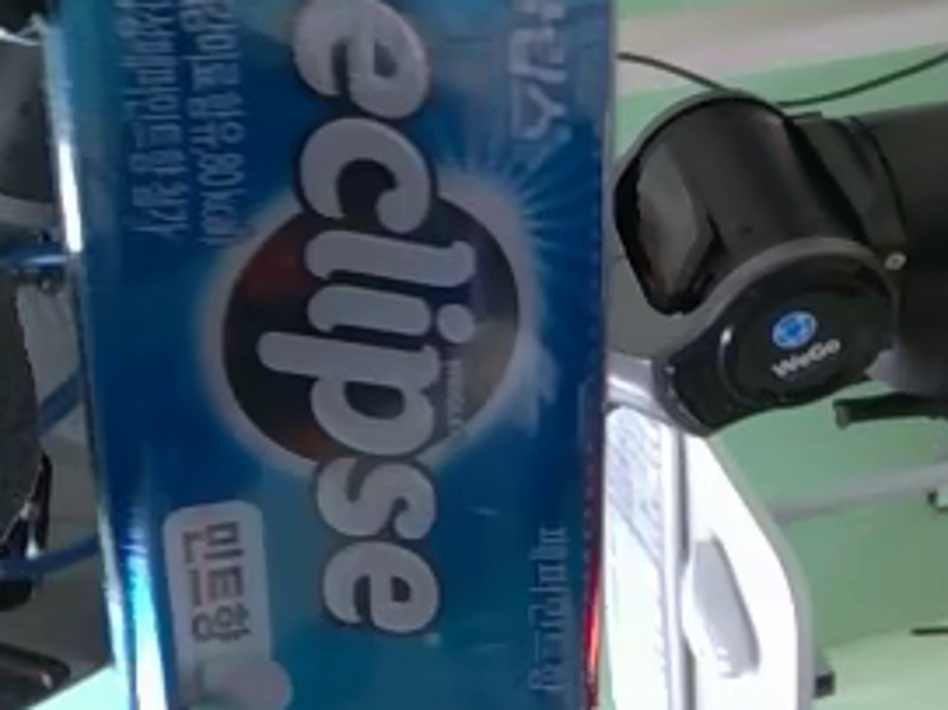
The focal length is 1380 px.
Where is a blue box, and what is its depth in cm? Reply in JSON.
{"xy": [330, 54], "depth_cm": 8.6}
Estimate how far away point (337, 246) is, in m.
0.090
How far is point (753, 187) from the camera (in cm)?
41.0
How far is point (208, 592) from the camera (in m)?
0.098
